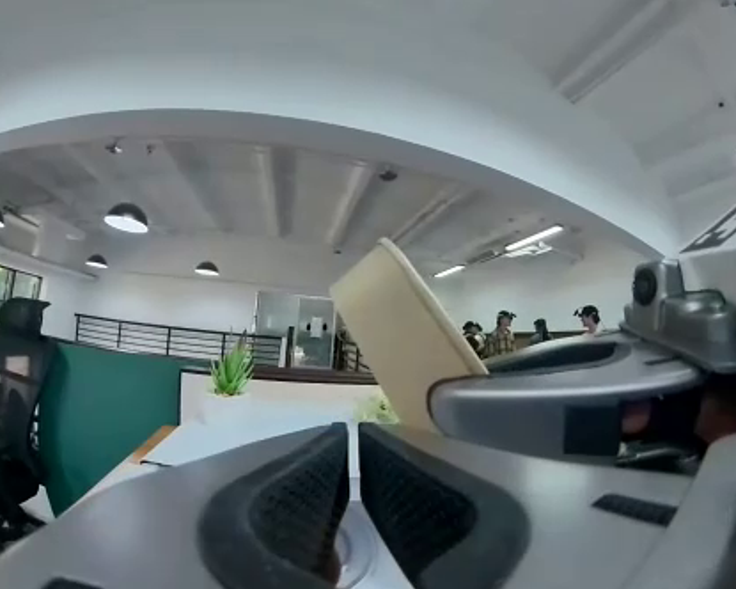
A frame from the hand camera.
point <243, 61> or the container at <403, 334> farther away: Point <243, 61>
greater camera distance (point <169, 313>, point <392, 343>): Point <169, 313>
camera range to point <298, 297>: 5.4 m
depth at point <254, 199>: 4.0 m
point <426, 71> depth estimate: 1.4 m
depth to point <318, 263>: 5.5 m
